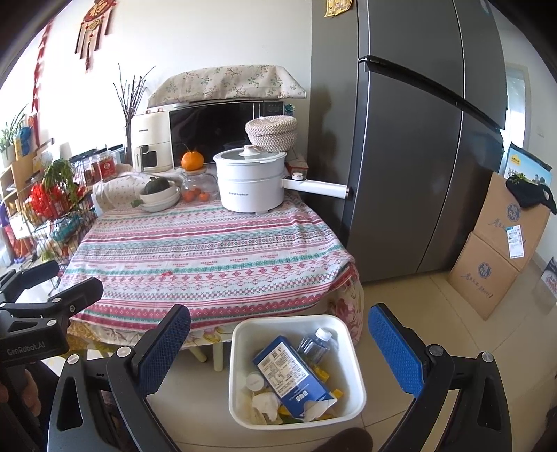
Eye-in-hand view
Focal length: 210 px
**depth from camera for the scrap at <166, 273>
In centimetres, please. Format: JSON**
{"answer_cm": 43.0}

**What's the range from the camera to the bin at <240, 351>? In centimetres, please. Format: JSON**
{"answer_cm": 36.5}

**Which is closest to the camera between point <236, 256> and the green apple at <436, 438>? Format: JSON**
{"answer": null}

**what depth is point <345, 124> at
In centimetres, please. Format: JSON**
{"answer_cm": 57.4}

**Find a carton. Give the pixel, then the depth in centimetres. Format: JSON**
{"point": [292, 375], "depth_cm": 33.8}

